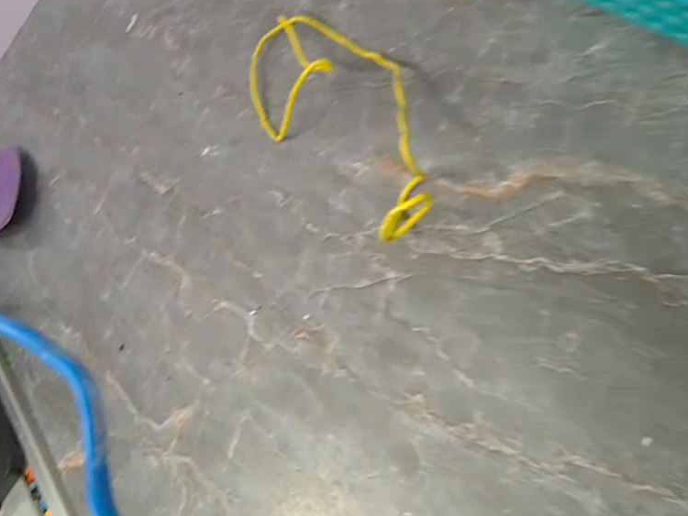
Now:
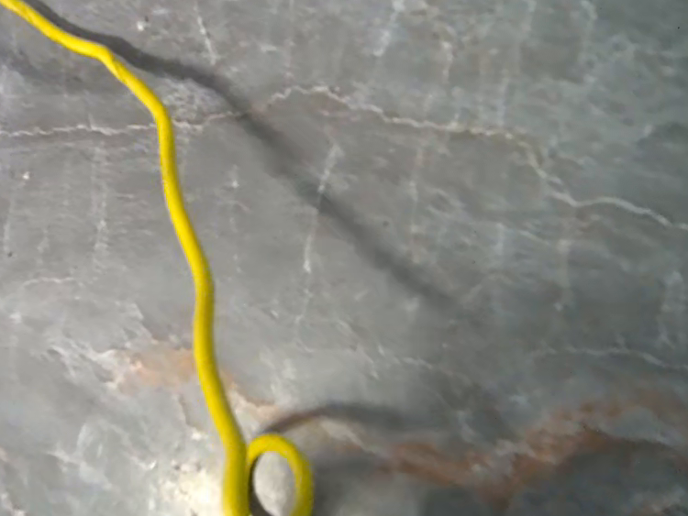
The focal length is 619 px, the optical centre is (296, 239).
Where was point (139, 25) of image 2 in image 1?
[392, 49]
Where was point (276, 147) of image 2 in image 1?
[436, 89]
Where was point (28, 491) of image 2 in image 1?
[314, 216]
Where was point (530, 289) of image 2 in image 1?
[521, 130]
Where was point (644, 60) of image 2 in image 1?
[569, 57]
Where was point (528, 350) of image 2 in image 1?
[517, 150]
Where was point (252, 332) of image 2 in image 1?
[417, 151]
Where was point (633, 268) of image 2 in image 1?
[556, 121]
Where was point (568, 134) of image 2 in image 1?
[541, 80]
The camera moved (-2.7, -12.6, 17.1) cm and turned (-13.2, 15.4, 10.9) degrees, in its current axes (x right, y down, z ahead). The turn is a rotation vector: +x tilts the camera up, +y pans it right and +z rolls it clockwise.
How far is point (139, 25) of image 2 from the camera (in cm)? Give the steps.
Same point in image 1: (392, 49)
Lens distortion: small, but non-square pixels can throw off triangulation
Depth by eye ≈ 12.5 cm
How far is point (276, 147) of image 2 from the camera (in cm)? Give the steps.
Same point in image 1: (436, 89)
Lens distortion: small, but non-square pixels can throw off triangulation
Depth by eye ≈ 11.4 cm
